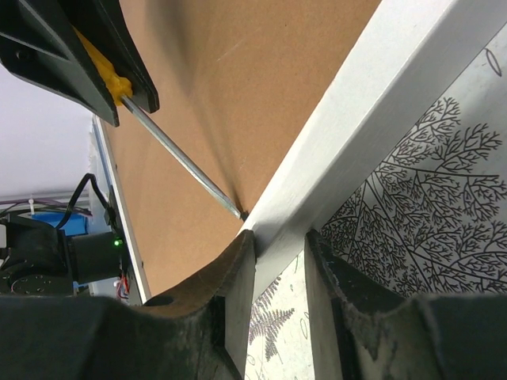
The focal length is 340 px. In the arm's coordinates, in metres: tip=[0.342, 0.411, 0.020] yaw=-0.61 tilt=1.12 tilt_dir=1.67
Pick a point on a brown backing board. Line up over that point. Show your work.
Brown backing board: pixel (242, 57)
Going straight down, the gripper lands at: (280, 236)
Offset right in the image ≈ -0.019 m
Offset up in the image ≈ 0.078 m
Image right, in the arm's axes = (cos(yaw), sin(yaw)) = (cos(-0.61), sin(-0.61)) = (0.820, -0.573)
Image up, in the arm's axes = (-sin(yaw), cos(yaw)) = (0.573, 0.820)
Move = offset right × image right + offset up × image up = -0.019 × (0.820, -0.573) + 0.078 × (0.573, 0.820) = (0.029, 0.075) m
New position = tip + move = (0.342, 0.411) + (0.029, 0.075) = (0.371, 0.486) m
Length of the move = √(0.029² + 0.075²) = 0.080 m
Lined up before moving (within 0.02 m)? 0.080 ≥ 0.02, so no
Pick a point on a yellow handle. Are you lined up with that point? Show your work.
Yellow handle: pixel (119, 85)
Going straight down, the gripper lands at: (280, 236)
Offset right in the image ≈ -0.079 m
Offset up in the image ≈ 0.071 m
Image right, in the arm's axes = (cos(yaw), sin(yaw)) = (cos(-0.61), sin(-0.61)) = (0.820, -0.573)
Image up, in the arm's axes = (-sin(yaw), cos(yaw)) = (0.573, 0.820)
Move = offset right × image right + offset up × image up = -0.079 × (0.820, -0.573) + 0.071 × (0.573, 0.820) = (-0.024, 0.103) m
New position = tip + move = (0.342, 0.411) + (-0.024, 0.103) = (0.318, 0.514) m
Length of the move = √((-0.024)² + 0.103²) = 0.106 m
Lined up (within 0.02 m)? 0.106 ≥ 0.02, so no
